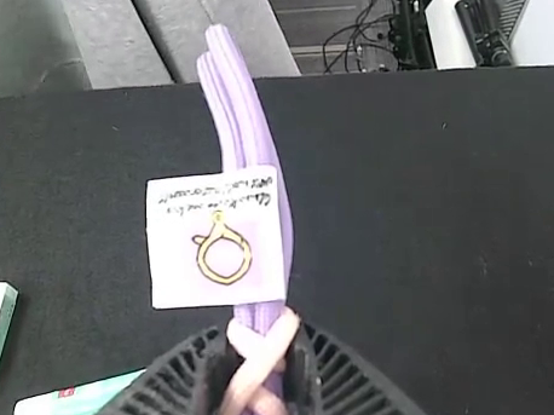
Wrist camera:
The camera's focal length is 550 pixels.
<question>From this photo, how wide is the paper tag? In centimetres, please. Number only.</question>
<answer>3.3</answer>
